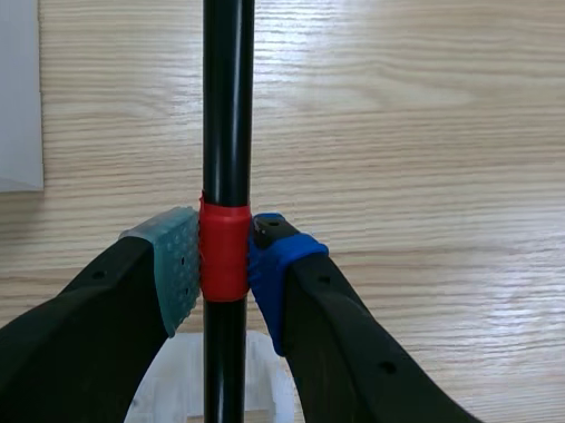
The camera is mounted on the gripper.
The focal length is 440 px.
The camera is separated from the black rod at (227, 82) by 3.9 inches.
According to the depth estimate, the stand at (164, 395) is 7.9 inches from the camera.
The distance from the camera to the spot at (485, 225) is 10.0 inches.
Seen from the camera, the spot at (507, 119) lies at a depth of 10.1 inches.
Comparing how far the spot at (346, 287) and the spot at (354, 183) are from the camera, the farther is the spot at (354, 183).
